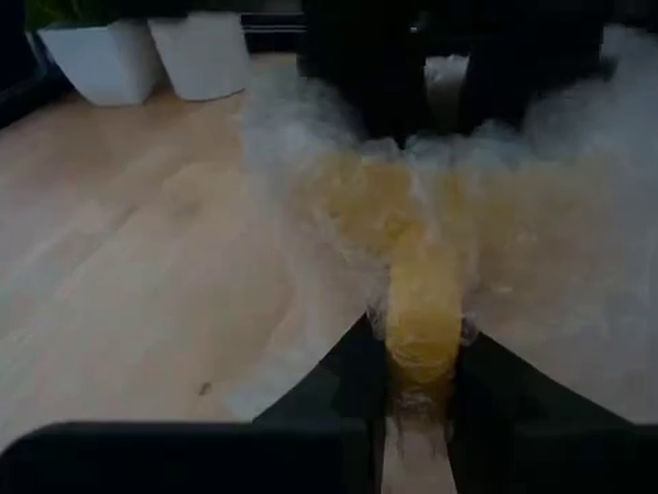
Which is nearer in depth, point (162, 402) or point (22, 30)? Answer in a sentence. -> Point (162, 402) is nearer.
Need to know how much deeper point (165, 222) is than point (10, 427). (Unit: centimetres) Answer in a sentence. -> Depth difference is 9.0 centimetres.
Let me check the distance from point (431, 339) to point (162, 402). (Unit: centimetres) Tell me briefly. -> Roughly 14.7 centimetres.
